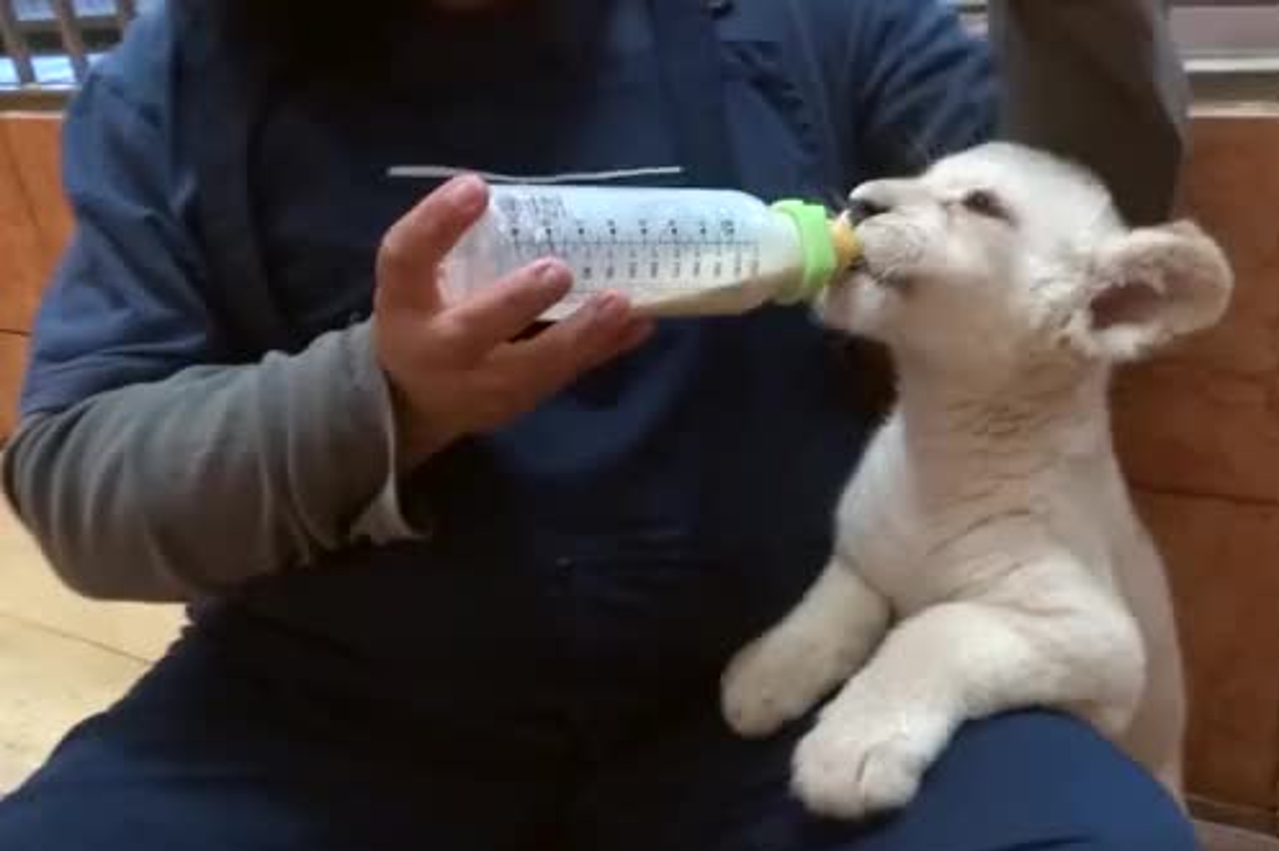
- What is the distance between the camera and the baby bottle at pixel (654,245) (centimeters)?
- 113.0 centimeters
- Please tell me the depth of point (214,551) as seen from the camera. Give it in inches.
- 47.4 inches
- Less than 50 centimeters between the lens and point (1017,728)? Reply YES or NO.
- NO
